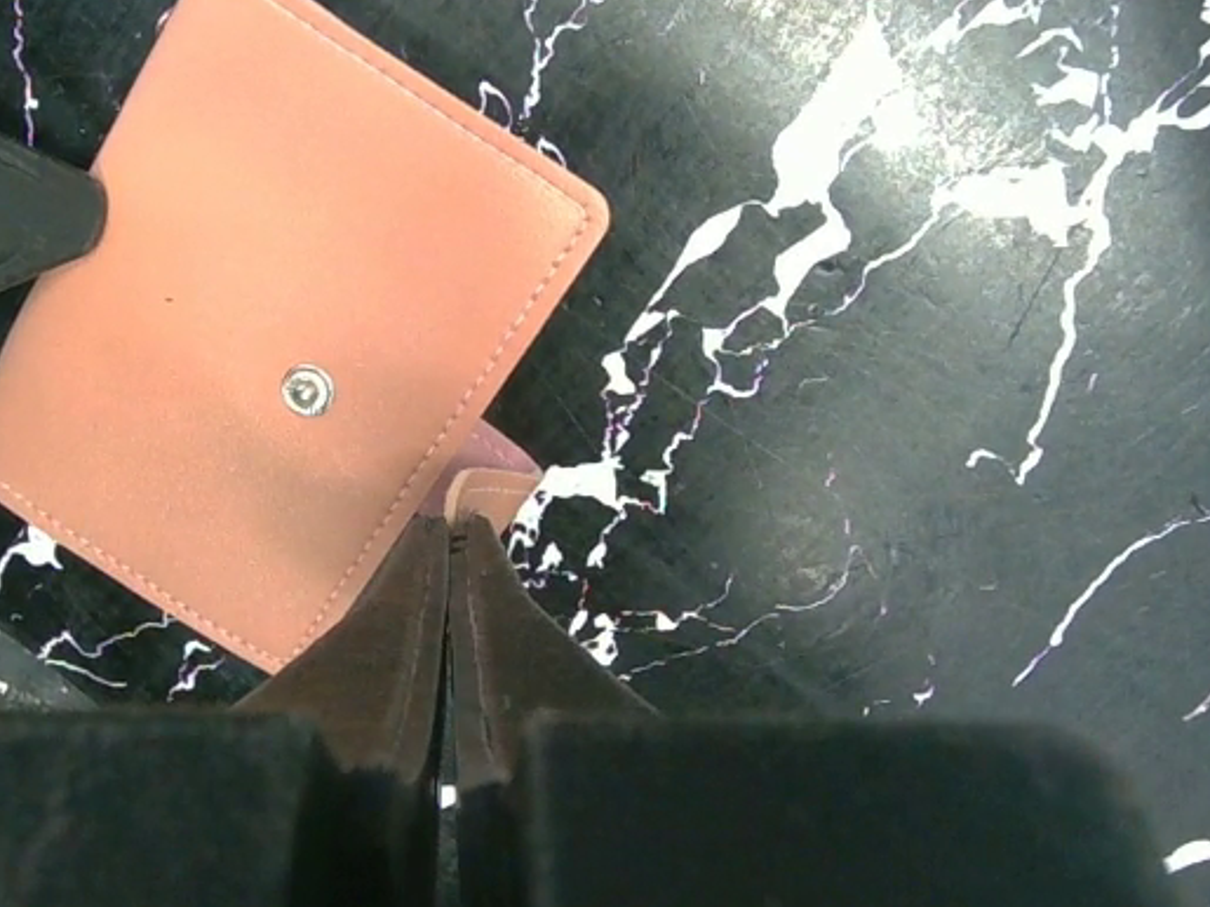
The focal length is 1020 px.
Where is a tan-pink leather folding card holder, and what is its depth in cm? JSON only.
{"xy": [250, 374], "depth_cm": 16.9}
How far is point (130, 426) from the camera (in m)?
0.174
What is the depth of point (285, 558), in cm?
17.9
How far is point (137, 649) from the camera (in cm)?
21.1
